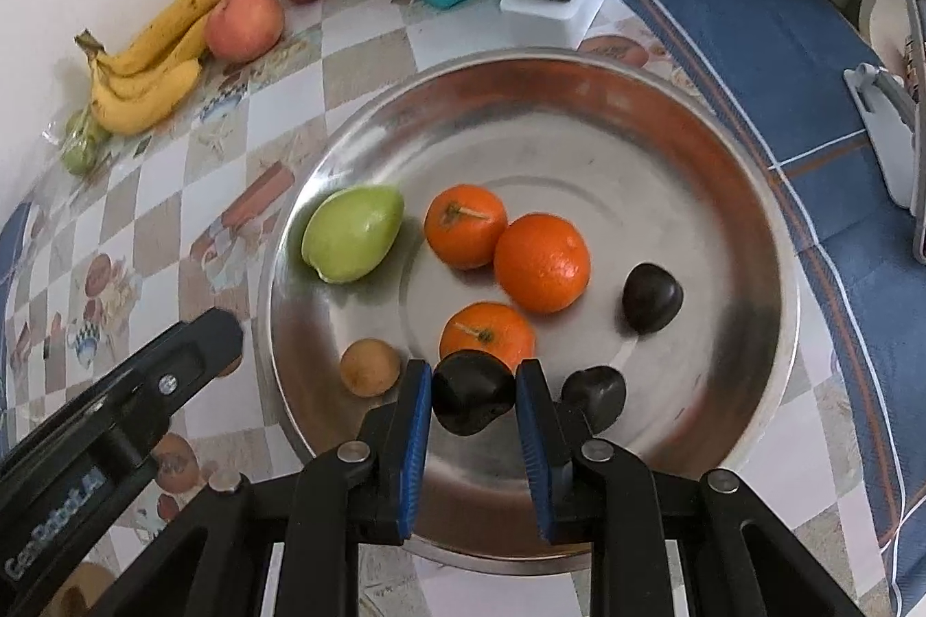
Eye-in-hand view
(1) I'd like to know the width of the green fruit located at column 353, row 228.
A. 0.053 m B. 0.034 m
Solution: A. 0.053 m
